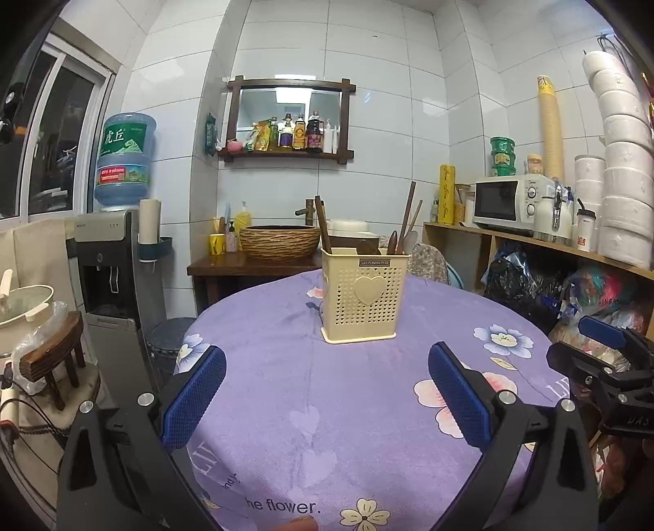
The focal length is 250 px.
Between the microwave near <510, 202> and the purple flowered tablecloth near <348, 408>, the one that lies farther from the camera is the microwave.
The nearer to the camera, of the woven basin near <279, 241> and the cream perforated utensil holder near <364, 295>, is the cream perforated utensil holder.
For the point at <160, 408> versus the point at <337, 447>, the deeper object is the point at <337, 447>.
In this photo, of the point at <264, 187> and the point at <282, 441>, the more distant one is the point at <264, 187>.
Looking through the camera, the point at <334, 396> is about 11.4 in away.
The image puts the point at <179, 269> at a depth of 39.3 in.
